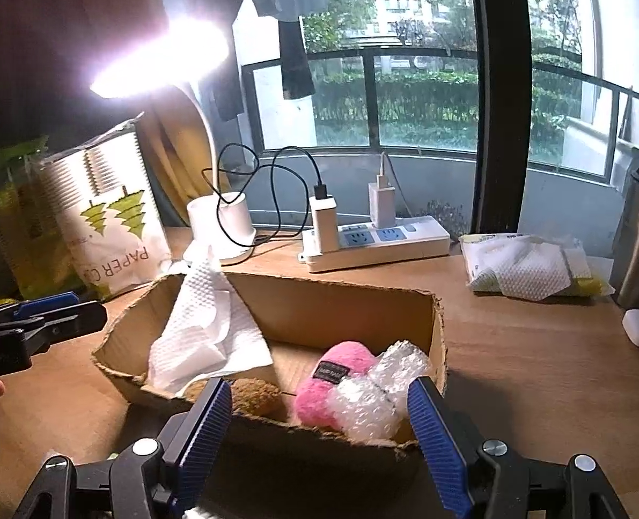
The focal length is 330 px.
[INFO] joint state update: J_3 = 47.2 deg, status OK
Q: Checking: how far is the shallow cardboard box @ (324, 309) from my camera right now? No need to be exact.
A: It's roughly 28 cm from the lens.
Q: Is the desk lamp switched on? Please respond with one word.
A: Yes
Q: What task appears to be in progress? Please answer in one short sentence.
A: Grippers appear to be packing soft items into a cardboard box with protective wrapping.
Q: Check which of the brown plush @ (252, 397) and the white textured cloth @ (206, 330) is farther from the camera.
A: The white textured cloth is deeper.
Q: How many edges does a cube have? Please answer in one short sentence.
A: A cube has twelve edges.
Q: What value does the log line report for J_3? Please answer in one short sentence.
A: The log line reports a J_3 value of 47.2 degrees.
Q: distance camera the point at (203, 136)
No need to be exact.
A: Maybe 46 cm.
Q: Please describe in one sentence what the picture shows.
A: The picture shows a wooden desk by a window, with an open cardboard box holding soft items and white paper towel, a lit lamp, a power strip, packages of paper towels, and dark gripper jaws in the foreground.
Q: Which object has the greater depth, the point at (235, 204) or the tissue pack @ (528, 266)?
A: The point at (235, 204) is farther.
